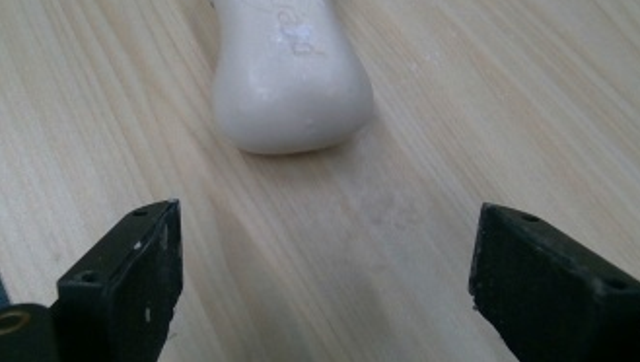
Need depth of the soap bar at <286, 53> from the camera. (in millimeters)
126mm.
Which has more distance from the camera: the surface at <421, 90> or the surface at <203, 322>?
The surface at <421, 90>.
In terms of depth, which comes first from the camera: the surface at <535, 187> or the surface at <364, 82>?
The surface at <364, 82>.
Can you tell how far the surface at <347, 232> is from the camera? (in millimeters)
142mm.
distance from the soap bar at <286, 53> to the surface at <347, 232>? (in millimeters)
60mm.
